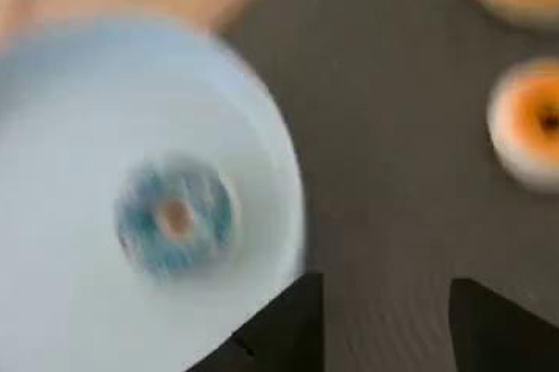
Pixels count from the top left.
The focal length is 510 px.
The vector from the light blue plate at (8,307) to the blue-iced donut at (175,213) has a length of 0.08 m.
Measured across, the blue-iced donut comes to 0.05 m.
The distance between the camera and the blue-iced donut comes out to 0.20 m.
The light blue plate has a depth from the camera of 0.21 m.
